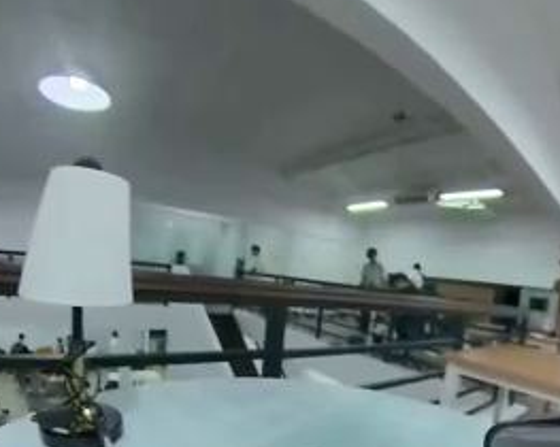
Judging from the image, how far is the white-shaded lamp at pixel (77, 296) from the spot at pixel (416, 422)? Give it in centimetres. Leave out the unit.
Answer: 63.5
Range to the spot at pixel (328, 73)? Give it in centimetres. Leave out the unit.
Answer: 345.9
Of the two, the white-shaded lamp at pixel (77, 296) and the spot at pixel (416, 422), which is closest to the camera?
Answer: white-shaded lamp at pixel (77, 296)
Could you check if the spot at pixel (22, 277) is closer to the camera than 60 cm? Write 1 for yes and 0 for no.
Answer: 1
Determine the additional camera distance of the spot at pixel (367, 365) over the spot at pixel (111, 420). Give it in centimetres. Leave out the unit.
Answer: 321.3
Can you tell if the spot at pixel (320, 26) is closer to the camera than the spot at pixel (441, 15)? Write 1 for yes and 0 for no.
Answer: 0
